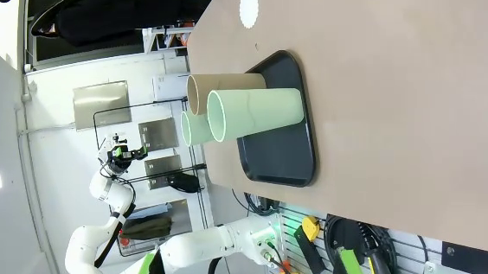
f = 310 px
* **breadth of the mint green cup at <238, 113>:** 73 millimetres
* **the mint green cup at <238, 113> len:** 171 millimetres
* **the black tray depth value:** 675 millimetres
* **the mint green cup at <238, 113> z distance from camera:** 487 millimetres
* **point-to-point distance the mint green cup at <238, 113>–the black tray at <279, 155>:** 214 millimetres
